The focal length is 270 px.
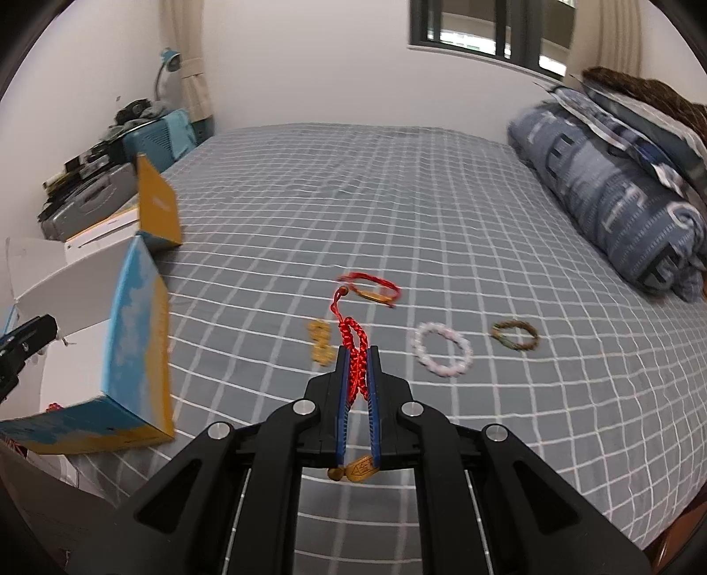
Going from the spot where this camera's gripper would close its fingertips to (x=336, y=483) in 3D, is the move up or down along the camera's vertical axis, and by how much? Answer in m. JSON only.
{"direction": "down", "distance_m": 0.134}

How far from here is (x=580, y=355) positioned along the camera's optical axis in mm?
273

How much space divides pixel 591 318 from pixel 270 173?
87.7 centimetres

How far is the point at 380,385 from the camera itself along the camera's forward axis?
0.089 m

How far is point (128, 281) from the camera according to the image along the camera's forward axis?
0.215 m

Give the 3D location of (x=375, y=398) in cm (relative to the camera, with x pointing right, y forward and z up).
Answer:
(0.5, 8.2, -3.5)

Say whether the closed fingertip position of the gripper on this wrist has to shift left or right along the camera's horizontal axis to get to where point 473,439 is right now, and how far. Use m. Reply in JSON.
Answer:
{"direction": "right", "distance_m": 0.032}

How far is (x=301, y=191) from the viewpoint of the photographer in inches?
25.52

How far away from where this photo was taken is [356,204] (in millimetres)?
588

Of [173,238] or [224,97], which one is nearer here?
[173,238]

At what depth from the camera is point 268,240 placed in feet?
1.541

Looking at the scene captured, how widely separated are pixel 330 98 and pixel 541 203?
0.928 meters

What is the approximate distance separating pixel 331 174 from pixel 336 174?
0.014 metres

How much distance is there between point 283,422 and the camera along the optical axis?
67mm

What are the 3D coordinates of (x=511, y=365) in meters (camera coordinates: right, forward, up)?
(0.178, 0.279, -0.092)

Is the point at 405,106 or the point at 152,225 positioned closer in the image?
the point at 152,225

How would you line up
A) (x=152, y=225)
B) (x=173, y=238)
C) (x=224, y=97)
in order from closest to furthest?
(x=152, y=225) < (x=173, y=238) < (x=224, y=97)

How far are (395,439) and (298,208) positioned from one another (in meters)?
0.576

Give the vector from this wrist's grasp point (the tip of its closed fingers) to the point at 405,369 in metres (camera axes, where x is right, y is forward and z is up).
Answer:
(0.046, 0.151, -0.051)

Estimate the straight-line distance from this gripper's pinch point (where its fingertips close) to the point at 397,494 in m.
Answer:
0.154

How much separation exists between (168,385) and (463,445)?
1.058ft

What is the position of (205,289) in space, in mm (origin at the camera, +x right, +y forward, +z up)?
(-235, 363, -3)

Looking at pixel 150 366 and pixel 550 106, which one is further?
pixel 550 106

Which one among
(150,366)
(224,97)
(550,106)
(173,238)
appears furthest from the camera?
(224,97)

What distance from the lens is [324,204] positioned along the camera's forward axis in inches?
23.16

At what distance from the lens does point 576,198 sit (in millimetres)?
537

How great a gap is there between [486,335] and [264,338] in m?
0.273
